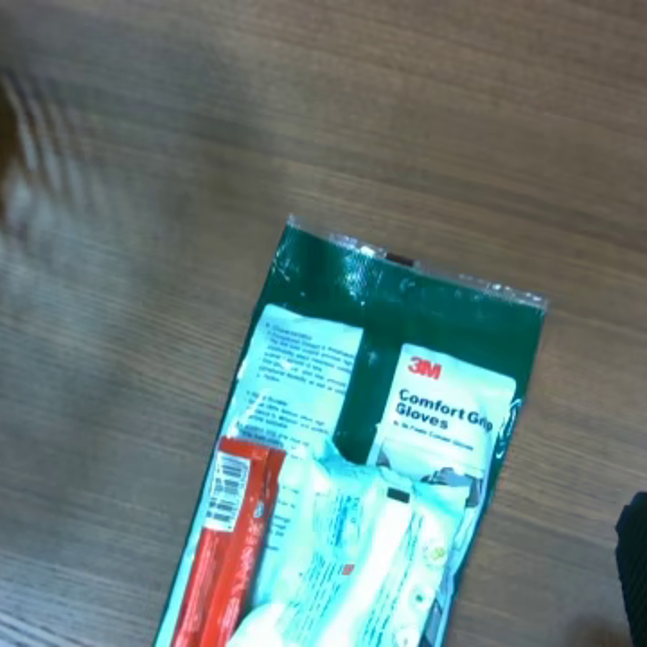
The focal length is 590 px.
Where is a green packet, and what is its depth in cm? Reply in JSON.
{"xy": [392, 342], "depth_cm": 29.8}
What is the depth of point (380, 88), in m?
0.327
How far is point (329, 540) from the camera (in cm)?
25.0
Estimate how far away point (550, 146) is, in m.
0.324
